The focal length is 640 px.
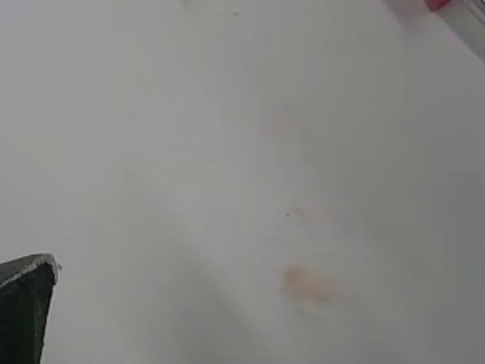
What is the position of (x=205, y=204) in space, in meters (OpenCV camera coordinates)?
(-0.009, 0.006, 0.161)

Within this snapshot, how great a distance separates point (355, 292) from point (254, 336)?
0.026 metres

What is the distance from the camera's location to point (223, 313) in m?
0.155

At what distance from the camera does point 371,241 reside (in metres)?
0.152

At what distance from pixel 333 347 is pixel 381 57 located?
0.072m

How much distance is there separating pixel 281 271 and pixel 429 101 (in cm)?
5.4

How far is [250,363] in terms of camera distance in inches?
5.96

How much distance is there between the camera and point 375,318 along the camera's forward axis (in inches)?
5.80

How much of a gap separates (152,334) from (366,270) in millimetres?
55

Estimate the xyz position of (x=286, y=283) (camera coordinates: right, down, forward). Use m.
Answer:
(0.011, 0.025, 0.154)

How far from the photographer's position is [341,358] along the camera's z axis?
0.147m

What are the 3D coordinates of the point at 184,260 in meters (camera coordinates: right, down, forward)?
(-0.015, 0.020, 0.159)

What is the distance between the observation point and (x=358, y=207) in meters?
0.154

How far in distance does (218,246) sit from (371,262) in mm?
37

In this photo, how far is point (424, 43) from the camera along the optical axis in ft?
0.519

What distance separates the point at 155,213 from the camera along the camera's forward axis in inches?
6.41

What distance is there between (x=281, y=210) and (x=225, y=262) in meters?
0.019

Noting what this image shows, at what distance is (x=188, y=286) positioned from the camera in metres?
0.158
